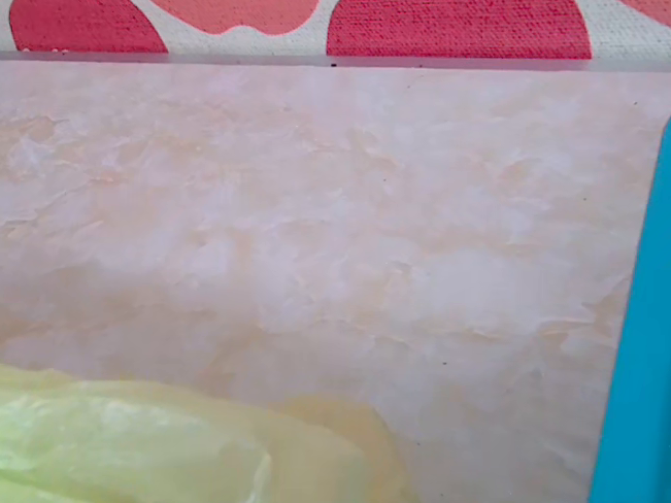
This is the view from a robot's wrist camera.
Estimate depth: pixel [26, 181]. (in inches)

It's roughly 19.0 in from the lens.

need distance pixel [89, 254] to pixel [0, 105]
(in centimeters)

About 23.0 cm.

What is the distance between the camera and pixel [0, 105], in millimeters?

567 mm from the camera.

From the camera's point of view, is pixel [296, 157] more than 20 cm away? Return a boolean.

True

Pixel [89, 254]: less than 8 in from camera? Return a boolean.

False

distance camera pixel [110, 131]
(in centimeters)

It's about 50.2 cm away.

